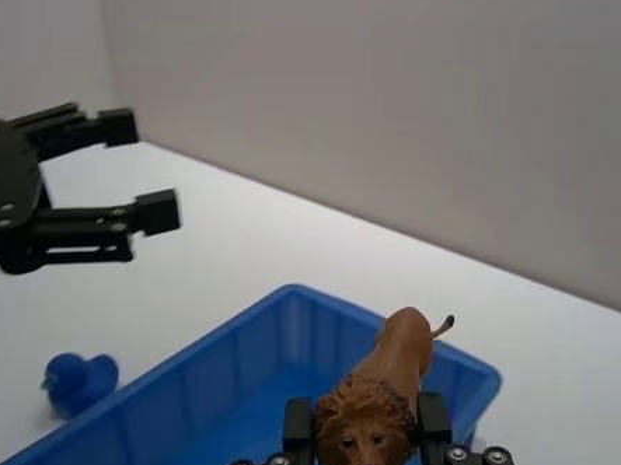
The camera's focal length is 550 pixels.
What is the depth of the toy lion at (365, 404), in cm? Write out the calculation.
True size ≈ 2.6 cm
Edges: (335, 388), (412, 430)
Size in the image = √((412 - 335)² + (430 - 388)²) = 88 px
Distance from the camera = focal length × true size / size in the image = 550 × 2.6 / 88 = 16.2 cm
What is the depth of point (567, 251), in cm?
55.5
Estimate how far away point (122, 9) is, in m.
0.80
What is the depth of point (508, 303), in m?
0.54
